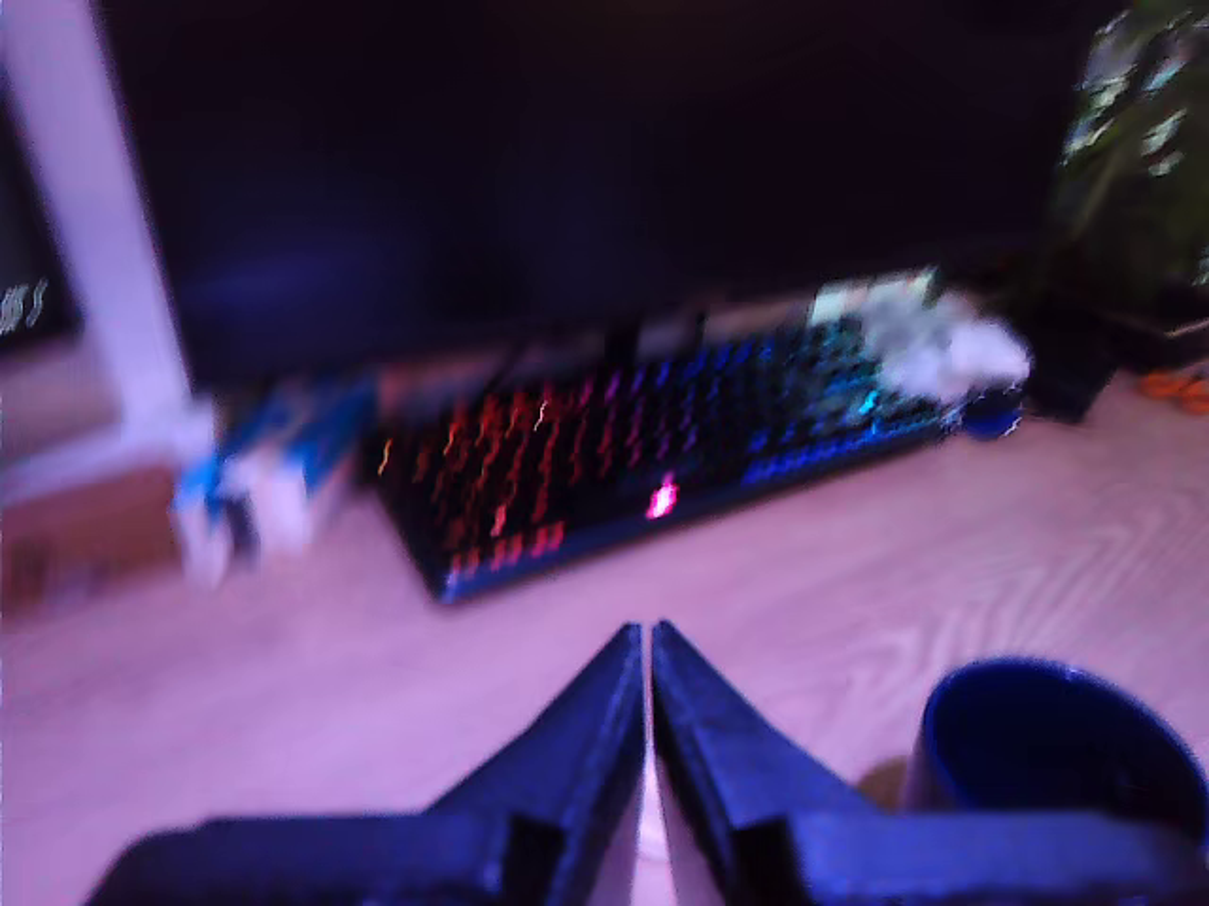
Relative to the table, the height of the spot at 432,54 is 0.249m.
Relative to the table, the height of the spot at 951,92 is 0.217m.
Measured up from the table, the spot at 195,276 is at 0.167m.
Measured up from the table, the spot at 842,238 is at 0.140m.
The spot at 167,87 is 0.242m above the table.
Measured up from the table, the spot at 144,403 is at 0.070m.
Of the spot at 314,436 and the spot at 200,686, the spot at 200,686 is lower.
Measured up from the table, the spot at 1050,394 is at 0.018m.
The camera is 0.315m above the table.
